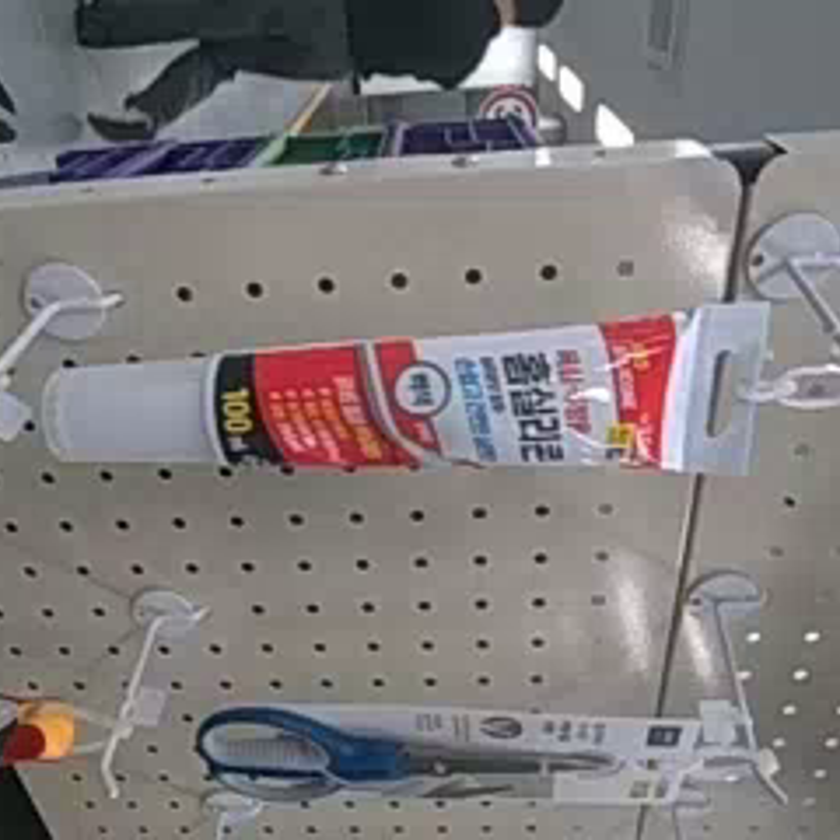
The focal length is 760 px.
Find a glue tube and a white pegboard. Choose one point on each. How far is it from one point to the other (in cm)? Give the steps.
Glue tube: pixel (589, 393), depth ≈ 20.9 cm
White pegboard: pixel (456, 586), depth ≈ 38.0 cm
Difference across the image ≈ 9.1 cm
Depth difference = 38.0 - 20.9 = 17.1 cm
Total distance = sqrt(difference across the image^2 + depth difference^2) = sqrt(9.1^2 + 17.1^2) = 19.4 cm
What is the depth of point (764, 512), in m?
0.347
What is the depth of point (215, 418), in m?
0.215
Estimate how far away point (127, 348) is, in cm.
32.0
